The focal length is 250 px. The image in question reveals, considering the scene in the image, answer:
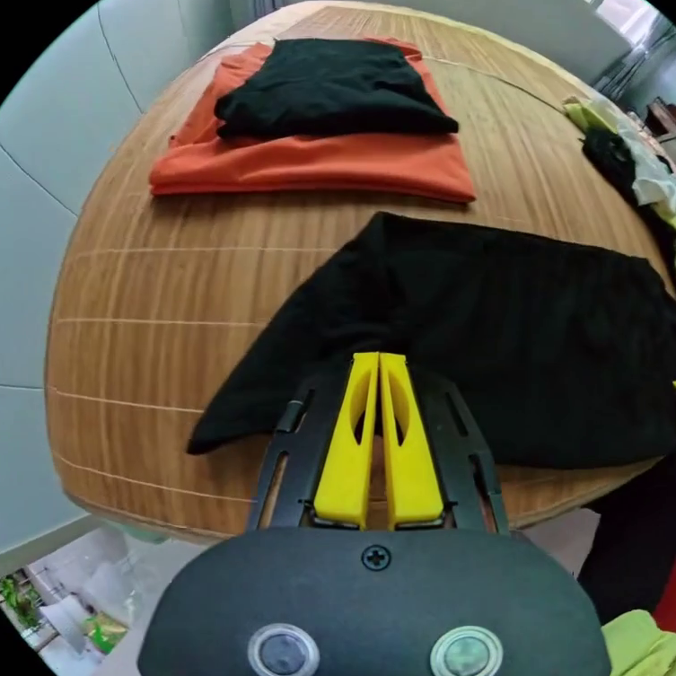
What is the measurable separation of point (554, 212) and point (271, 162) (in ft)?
1.065

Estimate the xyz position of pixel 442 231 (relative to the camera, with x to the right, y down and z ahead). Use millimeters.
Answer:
(88, -95, 198)

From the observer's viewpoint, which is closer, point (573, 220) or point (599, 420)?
point (599, 420)

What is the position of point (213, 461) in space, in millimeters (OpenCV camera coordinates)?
(-97, 90, 165)

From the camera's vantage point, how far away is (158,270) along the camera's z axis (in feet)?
0.628

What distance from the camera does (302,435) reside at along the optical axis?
80 millimetres

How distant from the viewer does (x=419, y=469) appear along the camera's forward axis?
0.066 metres

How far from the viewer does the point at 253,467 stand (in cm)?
16.6

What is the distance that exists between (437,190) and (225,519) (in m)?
0.333

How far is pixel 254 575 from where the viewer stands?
3.8cm

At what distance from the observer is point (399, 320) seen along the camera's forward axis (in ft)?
0.614

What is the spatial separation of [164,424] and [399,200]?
276mm

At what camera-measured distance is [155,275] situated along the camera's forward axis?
19.0 cm

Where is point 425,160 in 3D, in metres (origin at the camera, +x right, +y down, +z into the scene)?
(0.081, -0.180, 0.209)

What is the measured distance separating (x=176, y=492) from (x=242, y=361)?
0.402ft

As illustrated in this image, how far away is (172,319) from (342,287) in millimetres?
141

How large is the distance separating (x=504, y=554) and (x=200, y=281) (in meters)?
0.240

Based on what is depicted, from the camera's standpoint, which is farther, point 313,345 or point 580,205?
point 580,205

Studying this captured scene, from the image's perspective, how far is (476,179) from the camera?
8.75 inches

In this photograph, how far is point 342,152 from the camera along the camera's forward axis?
20.9cm
